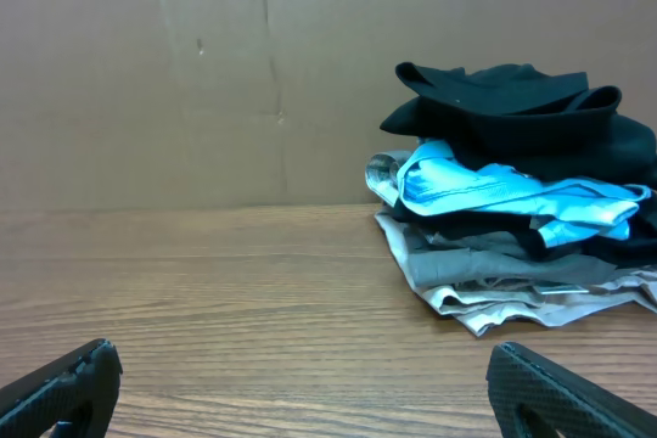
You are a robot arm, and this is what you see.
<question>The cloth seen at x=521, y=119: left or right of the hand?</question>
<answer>Right</answer>
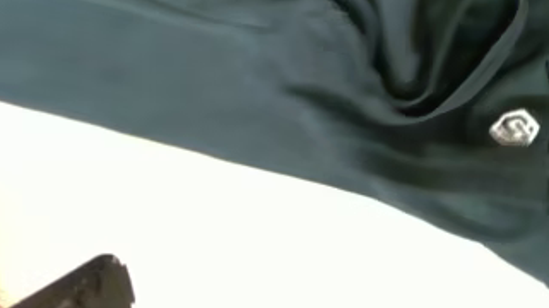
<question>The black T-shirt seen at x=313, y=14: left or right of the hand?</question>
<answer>Left</answer>
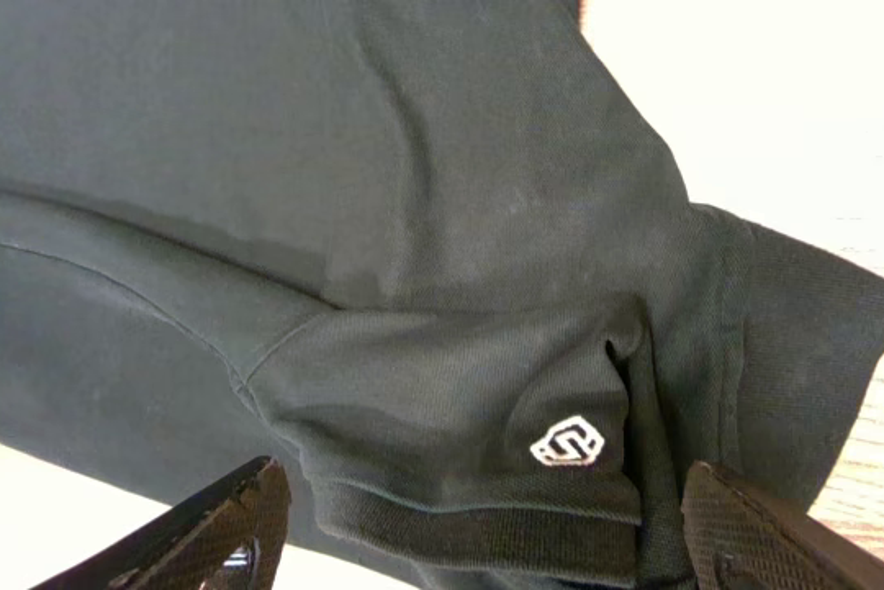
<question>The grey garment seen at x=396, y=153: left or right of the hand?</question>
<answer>Left</answer>
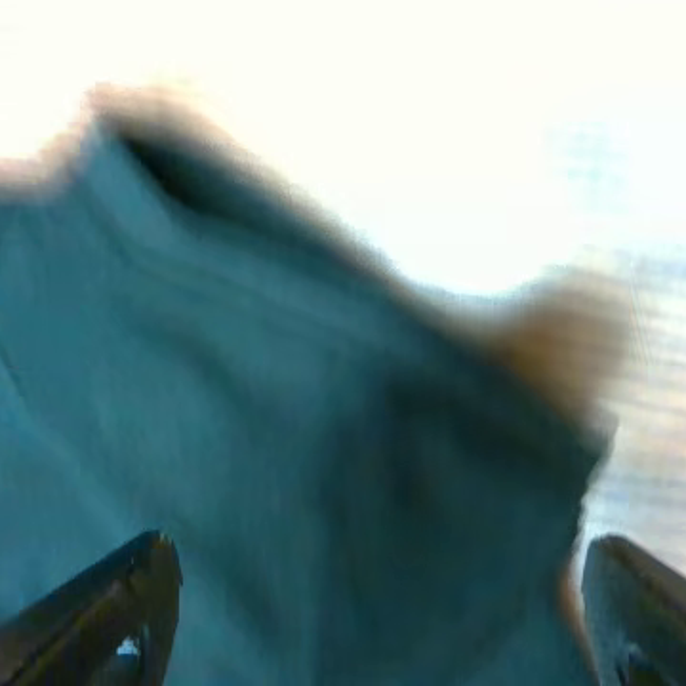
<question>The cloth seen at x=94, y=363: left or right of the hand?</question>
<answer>Left</answer>
